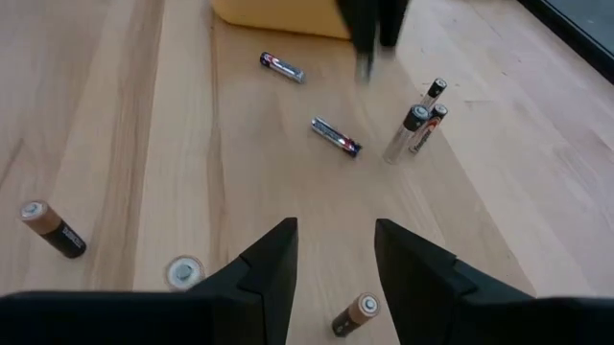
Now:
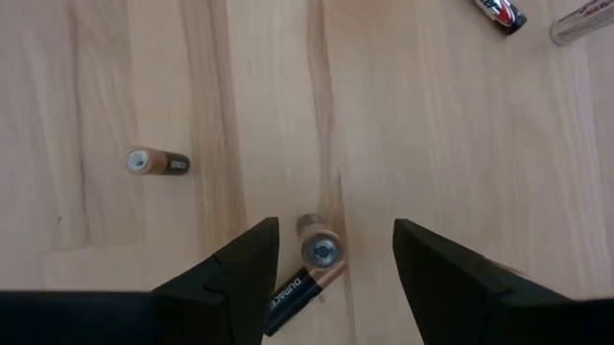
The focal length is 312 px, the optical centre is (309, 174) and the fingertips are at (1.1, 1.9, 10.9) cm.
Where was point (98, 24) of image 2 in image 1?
[39, 147]
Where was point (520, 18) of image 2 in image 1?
[357, 146]
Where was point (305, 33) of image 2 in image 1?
[206, 155]
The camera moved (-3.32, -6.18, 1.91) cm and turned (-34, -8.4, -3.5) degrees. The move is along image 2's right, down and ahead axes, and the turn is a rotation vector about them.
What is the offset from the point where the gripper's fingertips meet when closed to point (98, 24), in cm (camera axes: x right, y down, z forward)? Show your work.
In image 1: (39, 147)
Lens distortion: small
Corrected for the turn = (39, 147) rotated by (34, 8.4, 3.5) degrees = (60, -79)
Shift in y = -79 − 24 = -103 px
Pixels from centre = -79 − 174 = -253 px
Depth = (focal length × move down − pixels from centre × move ahead) ÷ shift = (312 × (-6.18) − (-253) × 1.91) ÷ (-103) = (-1928.16 − (-483.23)) ÷ (-103) = -1444.93 ÷ (-103) = 14.0 cm
Right of the camera ≈ -9.6 cm
Down from the camera ≈ -6.9 cm
From the fingertips = (right, down, depth) − fingertips = (-9.6, -6.9, 14.0) − (1.1, 1.9, 10.9) = (-10.7, -8.8, 3.1) cm
Between the fingers? no
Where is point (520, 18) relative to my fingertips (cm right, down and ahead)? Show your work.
In image 1: (357, 146)
Lens distortion: small
Corrected for the turn = (357, 146) rotated by (34, 8.4, 3.5) degrees = (437, -80)
Shift in y = -80 − 18 = -98 px
Pixels from centre = -80 − 174 = -254 px
Depth = (focal length × move down − pixels from centre × move ahead) ÷ shift = (312 × (-6.18) − (-254) × 1.91) ÷ (-98) = (-1928.16 − (-485.14)) ÷ (-98) = -1443.02 ÷ (-98) = 14.7 cm
Right of the camera ≈ 10.1 cm
Down from the camera ≈ -7.5 cm
From the fingertips = (right, down, depth) − fingertips = (10.1, -7.5, 14.7) − (1.1, 1.9, 10.9) = (9.0, -9.4, 3.8) cm
Between the fingers? no
